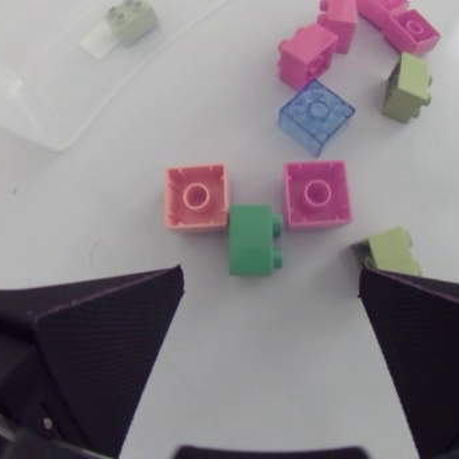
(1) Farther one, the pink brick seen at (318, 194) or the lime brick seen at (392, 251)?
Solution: Of the pink brick seen at (318, 194) and the lime brick seen at (392, 251), the one farther from the camera is the pink brick.
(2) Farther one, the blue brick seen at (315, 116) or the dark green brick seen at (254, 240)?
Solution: Of the blue brick seen at (315, 116) and the dark green brick seen at (254, 240), the one farther from the camera is the blue brick.
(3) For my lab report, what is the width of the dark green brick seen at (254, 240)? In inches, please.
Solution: The real-world width of the dark green brick seen at (254, 240) is close to 0.8 inches.
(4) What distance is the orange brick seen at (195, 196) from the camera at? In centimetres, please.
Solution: The distance from the camera to the orange brick seen at (195, 196) is 15.1 centimetres.
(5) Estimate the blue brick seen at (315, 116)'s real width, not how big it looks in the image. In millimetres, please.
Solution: The real width of the blue brick seen at (315, 116) is roughly 30 millimetres.
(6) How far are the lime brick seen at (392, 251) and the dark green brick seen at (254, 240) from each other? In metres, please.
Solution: The lime brick seen at (392, 251) and the dark green brick seen at (254, 240) sit about 0.064 metres from each other.
